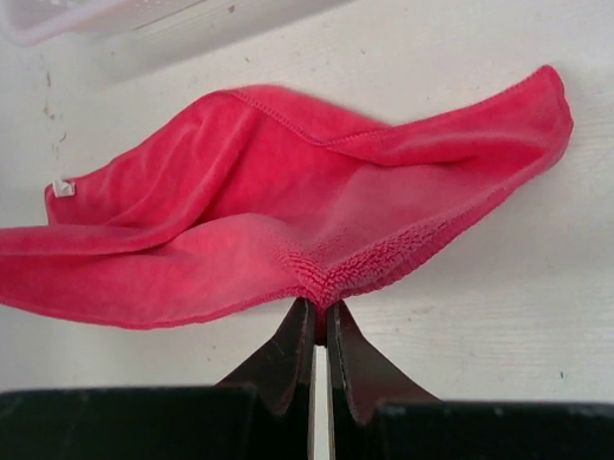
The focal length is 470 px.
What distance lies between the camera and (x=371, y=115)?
1.194ft

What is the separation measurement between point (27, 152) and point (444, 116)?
0.489 m

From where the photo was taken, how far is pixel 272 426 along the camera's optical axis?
0.044 meters

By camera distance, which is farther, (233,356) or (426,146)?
(233,356)

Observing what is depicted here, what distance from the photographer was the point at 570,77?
0.979 ft

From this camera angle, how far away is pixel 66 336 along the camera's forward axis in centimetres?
56.2

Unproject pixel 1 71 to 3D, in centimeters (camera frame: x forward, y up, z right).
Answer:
(57.3, 18.9, -36.4)

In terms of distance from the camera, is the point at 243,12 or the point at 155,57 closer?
the point at 243,12

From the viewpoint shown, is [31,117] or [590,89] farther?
[31,117]

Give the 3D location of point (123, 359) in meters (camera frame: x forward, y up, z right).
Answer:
(0.519, -0.145, -0.205)

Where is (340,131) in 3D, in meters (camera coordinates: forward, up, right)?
(0.368, 0.077, 0.027)

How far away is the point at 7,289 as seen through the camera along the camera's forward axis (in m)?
0.410

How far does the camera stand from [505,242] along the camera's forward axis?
325 millimetres

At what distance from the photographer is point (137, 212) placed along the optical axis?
45.8cm

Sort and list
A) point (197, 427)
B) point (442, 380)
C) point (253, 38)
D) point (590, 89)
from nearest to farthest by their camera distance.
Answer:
point (197, 427)
point (590, 89)
point (442, 380)
point (253, 38)

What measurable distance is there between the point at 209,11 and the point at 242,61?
0.194ft

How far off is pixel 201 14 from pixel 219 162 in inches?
5.45

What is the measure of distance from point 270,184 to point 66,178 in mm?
273

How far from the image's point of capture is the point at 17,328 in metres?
0.609

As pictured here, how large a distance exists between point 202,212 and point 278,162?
8.7 centimetres

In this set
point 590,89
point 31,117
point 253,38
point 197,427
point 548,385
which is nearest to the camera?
point 197,427

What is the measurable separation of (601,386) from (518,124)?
187 mm

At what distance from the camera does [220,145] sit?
1.362 ft
